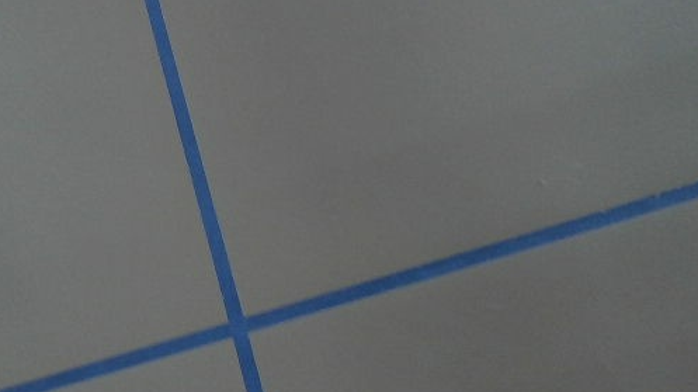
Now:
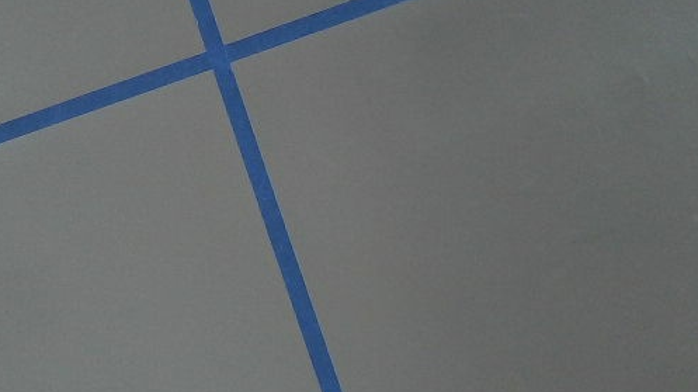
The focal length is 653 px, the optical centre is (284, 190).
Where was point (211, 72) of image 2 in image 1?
[230, 338]
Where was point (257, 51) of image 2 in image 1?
[271, 324]
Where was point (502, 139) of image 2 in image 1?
out of view
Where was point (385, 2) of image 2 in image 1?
[382, 288]
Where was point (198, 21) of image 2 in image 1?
[223, 295]
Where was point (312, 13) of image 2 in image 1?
[319, 294]
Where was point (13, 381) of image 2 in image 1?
out of view
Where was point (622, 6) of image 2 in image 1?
[590, 303]
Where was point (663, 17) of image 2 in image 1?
[627, 315]
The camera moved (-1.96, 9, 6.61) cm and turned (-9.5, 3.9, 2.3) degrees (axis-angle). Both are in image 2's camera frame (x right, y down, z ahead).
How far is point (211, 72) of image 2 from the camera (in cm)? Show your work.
Same point in image 1: (230, 338)
Lens distortion: small
Corrected for the turn = (230, 338) rotated by (9.5, -3.9, -2.3) degrees = (190, 231)
Disparity in y = 231 - 72 = 159 px
Pixels from centre = 231 - 190 = 41 px
Depth = (focal length * move down - pixels from centre * move ahead) / disparity = (653 * 9 - 41 * 6.61) / 159 = (5877 - 271.01) / 159 = 5605.99 / 159 = 35.3 cm
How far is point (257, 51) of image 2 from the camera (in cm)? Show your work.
Same point in image 1: (271, 324)
Lens distortion: small
Corrected for the turn = (271, 324) rotated by (9.5, -3.9, -2.3) degrees = (230, 215)
Disparity in y = 215 - 51 = 164 px
Pixels from centre = 215 - 190 = 25 px
Depth = (focal length * move down - pixels from centre * move ahead) / disparity = (653 * 9 - 25 * 6.61) / 164 = (5877 - 165.25) / 164 = 5711.75 / 164 = 34.8 cm
